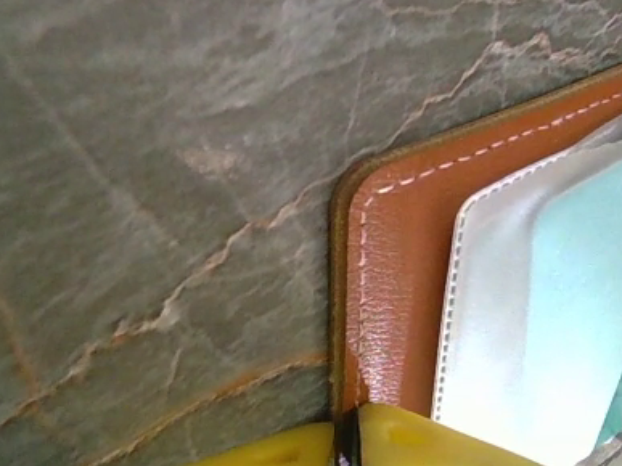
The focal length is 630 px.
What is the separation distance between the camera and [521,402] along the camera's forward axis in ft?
0.369

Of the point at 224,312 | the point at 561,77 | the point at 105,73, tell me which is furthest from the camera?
the point at 561,77

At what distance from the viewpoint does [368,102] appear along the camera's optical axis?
66 mm

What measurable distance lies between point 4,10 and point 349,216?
39 millimetres

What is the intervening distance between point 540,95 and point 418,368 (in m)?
0.042

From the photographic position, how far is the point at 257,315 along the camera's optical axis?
72 millimetres

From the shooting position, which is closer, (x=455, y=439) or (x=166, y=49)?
(x=166, y=49)

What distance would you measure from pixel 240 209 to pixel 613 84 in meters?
0.061

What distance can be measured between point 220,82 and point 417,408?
0.061 metres

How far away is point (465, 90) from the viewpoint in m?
0.076

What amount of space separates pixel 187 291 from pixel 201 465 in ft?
0.079

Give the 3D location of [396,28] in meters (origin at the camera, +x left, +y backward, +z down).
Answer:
(-0.009, -0.064, -0.021)

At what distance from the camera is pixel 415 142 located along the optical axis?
0.074 metres

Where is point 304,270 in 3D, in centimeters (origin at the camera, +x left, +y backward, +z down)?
(0.1, -7.3, 0.4)

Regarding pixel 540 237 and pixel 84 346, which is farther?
pixel 540 237

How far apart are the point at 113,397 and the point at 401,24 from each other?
0.156 feet

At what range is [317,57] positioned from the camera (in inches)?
2.34

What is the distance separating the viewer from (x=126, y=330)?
61 mm

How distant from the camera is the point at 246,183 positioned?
0.202 ft

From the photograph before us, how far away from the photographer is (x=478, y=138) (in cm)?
7.6

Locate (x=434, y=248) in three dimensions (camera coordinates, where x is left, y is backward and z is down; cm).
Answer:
(-1.6, -8.0, 0.2)

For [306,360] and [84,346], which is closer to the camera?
[84,346]

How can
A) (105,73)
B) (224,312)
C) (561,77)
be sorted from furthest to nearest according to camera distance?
(561,77)
(224,312)
(105,73)
